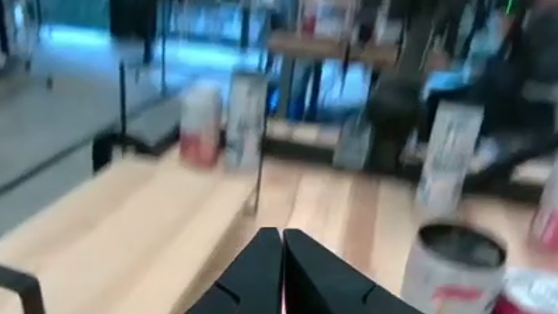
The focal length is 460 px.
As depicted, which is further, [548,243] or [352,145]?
[352,145]

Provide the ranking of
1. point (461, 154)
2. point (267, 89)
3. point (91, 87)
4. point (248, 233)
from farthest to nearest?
point (91, 87) → point (267, 89) → point (461, 154) → point (248, 233)

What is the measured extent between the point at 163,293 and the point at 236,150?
35.8 cm

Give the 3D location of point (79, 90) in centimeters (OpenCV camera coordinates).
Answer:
(-173.0, -57.6, 379.5)

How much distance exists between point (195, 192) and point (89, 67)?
426.1 centimetres

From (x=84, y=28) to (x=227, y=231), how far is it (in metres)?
4.425

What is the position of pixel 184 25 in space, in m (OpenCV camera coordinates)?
(-0.832, -1.141, 3.928)

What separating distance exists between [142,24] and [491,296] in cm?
414.2

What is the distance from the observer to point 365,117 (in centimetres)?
74.5

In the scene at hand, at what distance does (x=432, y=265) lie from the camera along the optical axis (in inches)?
11.15

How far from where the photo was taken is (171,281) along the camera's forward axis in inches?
15.68

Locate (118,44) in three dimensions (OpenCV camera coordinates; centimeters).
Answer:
(-148.9, -104.3, 410.3)

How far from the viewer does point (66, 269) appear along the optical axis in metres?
0.395

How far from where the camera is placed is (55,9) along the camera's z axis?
427.9cm

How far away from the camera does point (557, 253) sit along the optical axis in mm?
594

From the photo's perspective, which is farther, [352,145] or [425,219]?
[352,145]

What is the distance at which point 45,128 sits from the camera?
2.938m

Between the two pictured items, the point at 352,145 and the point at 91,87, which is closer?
the point at 352,145

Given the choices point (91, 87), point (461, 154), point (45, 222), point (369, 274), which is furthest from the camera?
point (91, 87)

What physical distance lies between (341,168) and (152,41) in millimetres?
3613

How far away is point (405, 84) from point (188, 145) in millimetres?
347

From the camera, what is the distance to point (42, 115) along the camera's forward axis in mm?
3158

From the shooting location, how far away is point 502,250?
0.291 m
